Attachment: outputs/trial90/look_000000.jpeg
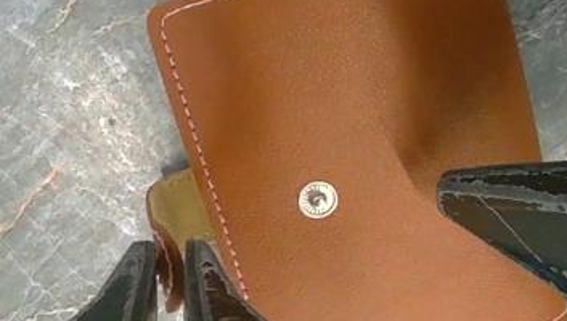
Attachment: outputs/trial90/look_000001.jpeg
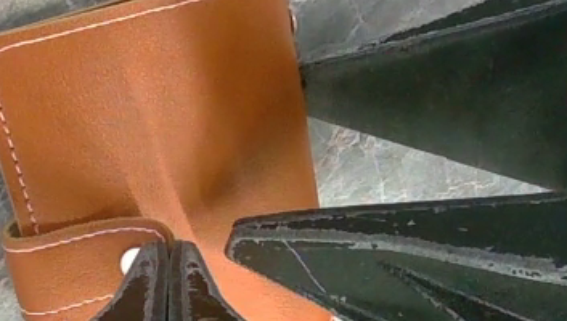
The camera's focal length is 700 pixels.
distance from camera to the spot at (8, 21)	14.4 cm
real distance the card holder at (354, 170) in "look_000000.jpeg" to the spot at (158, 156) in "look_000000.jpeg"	5.2 cm
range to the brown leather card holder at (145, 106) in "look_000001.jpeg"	14.8 cm
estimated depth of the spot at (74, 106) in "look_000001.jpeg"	14.1 cm
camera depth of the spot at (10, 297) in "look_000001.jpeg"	15.9 cm
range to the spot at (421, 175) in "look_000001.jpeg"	22.8 cm
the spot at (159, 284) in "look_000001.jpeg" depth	11.4 cm
